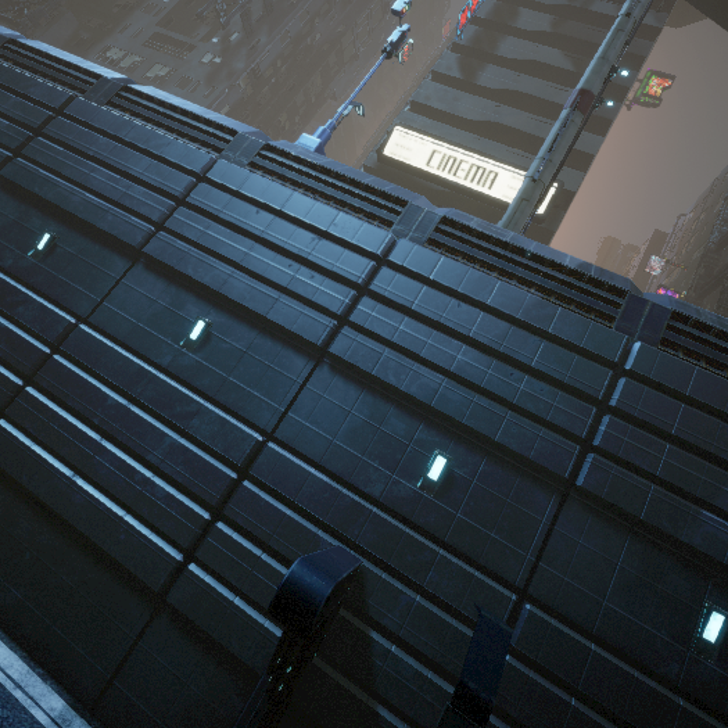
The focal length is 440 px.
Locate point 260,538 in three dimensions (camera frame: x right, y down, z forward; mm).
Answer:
(-2110, 3530, 9150)

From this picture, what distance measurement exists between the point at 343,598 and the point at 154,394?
6125mm

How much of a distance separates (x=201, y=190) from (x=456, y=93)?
22836 mm

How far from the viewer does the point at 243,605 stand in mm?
8818

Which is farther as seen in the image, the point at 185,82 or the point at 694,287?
the point at 185,82

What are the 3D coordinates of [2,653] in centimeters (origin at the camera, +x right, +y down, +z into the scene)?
(-694, 554, 874)

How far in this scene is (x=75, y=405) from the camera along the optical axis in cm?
1050

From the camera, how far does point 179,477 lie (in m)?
9.71

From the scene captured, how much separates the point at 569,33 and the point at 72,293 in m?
34.3

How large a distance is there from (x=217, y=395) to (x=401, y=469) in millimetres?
4610

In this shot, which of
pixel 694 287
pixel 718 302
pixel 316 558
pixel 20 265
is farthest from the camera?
pixel 694 287

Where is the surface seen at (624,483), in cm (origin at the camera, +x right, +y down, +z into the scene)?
(516, 234, 886)

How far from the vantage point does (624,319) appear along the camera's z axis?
410 inches

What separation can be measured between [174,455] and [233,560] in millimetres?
2627

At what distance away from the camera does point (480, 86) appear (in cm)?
2830

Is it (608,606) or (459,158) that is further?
(459,158)

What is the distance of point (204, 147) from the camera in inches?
533

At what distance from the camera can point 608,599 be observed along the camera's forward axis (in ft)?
27.7

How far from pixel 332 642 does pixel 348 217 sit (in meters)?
9.59

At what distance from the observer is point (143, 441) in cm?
1006

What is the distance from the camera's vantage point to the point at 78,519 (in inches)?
379

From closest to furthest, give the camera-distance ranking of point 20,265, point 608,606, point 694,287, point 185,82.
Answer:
point 608,606
point 20,265
point 694,287
point 185,82

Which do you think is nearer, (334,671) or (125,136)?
(334,671)
